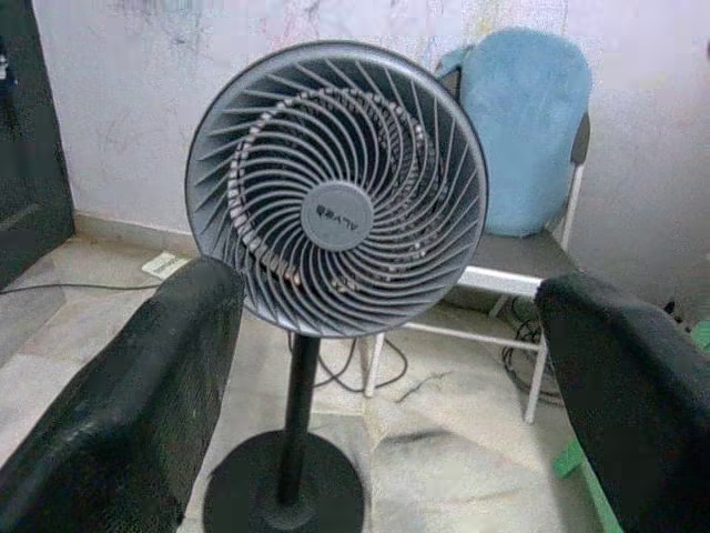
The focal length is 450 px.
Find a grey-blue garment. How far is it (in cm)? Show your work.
Location: (526, 78)
Edges: (501, 31), (557, 212)
Span in the image = sqrt((557 - 501)**2 + (212 - 31)**2) = 189 px
Real span ~ 41.8 cm
Distance = focal length * real span / span in the image = 450 * 41.8 / 189 = 99.5 cm
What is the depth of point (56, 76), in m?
1.109
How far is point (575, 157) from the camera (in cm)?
103.9
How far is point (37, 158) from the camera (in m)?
1.111
